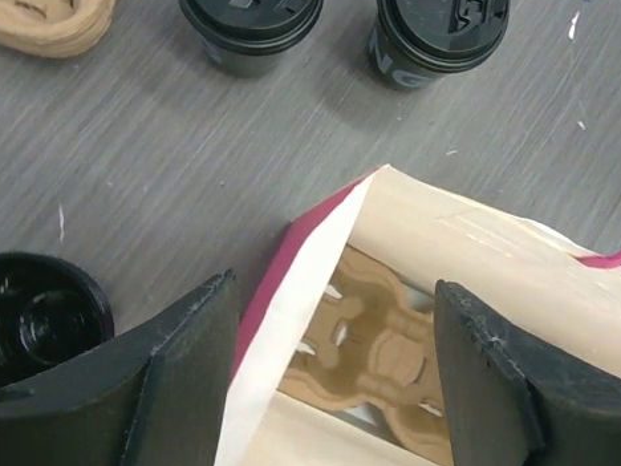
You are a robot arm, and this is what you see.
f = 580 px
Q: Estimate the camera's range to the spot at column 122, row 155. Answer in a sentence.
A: I'd estimate 41.9 cm.
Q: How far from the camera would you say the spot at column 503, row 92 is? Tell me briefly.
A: 47.0 cm, roughly.
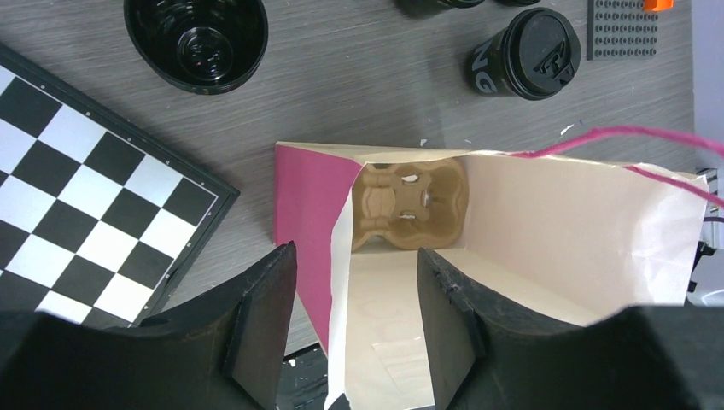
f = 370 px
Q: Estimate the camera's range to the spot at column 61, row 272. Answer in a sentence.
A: I'd estimate 31.9 cm.
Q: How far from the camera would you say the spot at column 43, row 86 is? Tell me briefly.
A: 29.8 cm, roughly.
